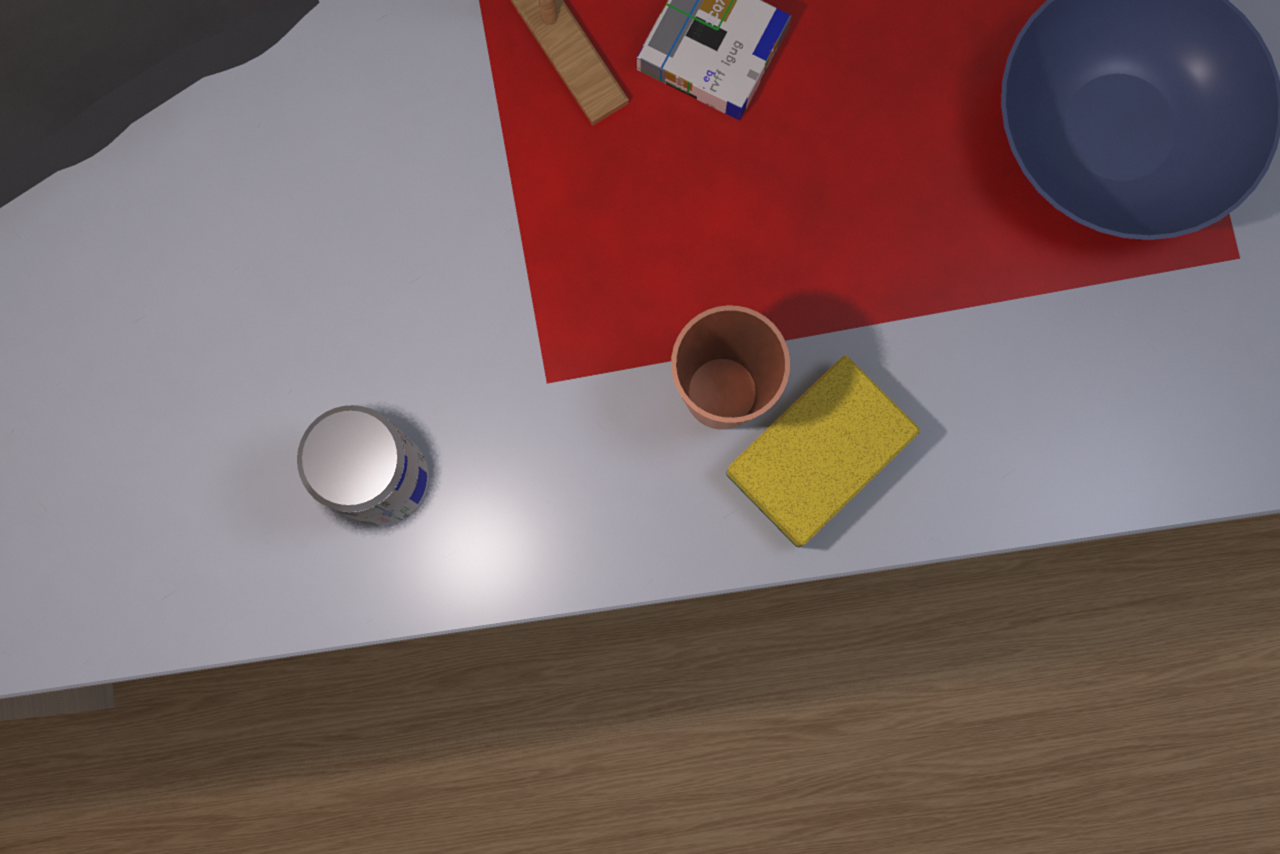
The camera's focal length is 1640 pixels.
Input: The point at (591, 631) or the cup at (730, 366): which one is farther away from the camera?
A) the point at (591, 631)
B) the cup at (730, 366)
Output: A)
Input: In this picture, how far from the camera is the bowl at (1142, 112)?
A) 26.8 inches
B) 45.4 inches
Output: B)
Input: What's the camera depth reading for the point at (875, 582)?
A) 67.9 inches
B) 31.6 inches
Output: A)
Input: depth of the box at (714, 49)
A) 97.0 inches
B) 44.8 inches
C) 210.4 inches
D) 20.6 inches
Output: B)
